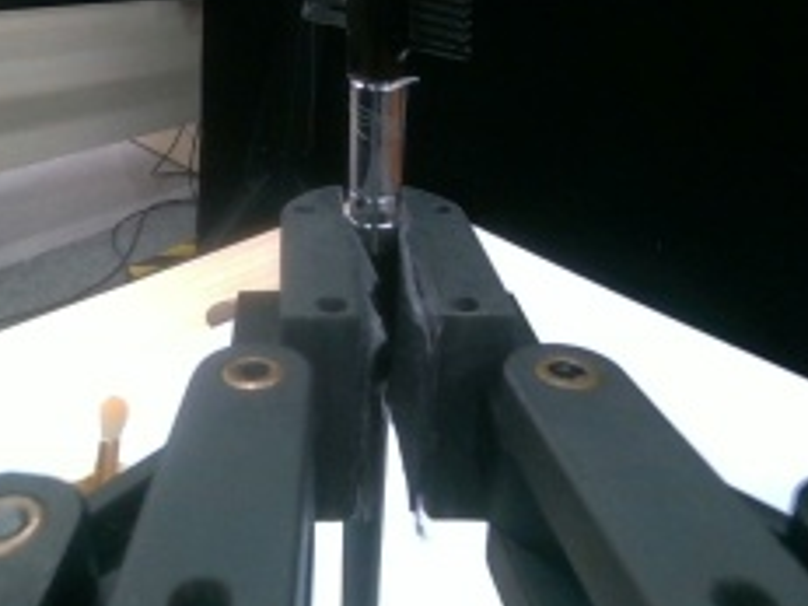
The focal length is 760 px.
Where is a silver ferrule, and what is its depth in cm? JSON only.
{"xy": [379, 96], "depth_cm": 9.0}
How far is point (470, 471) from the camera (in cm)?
8.0
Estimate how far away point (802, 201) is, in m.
1.010
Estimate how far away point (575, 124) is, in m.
1.192
